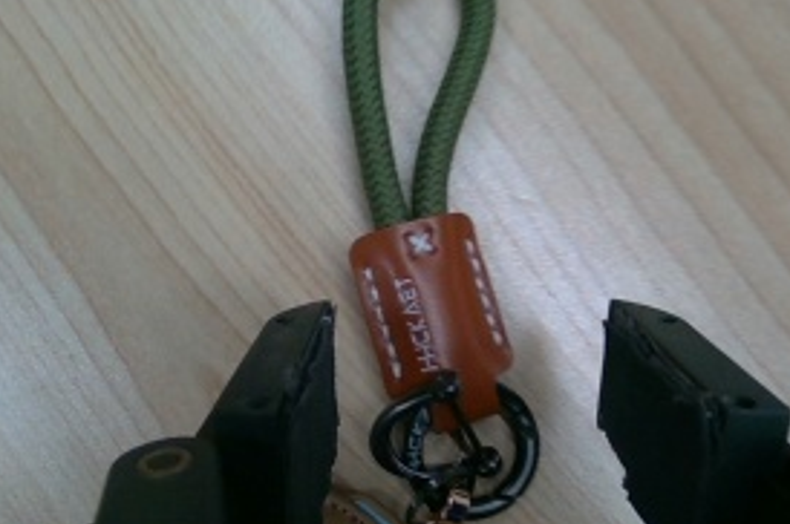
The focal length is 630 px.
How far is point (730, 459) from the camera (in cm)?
7.0
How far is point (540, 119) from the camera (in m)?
0.132
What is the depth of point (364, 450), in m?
0.126
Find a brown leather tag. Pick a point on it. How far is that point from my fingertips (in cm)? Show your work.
Where the fingertips would meet: pixel (466, 349), depth: about 11.2 cm
Brown leather tag: pixel (428, 300), depth: about 11.6 cm
Forward = object depth - fingertip depth = 11.6 - 11.2 = 0.4 cm
Right of the fingertips: about -0.7 cm
Down from the fingertips: about -0.9 cm
Straight-line distance = sqrt(forward^2 + right^2 + down^2) = sqrt(0.4^2 + (-0.7)^2 + (-0.9)^2) = 1.2 cm
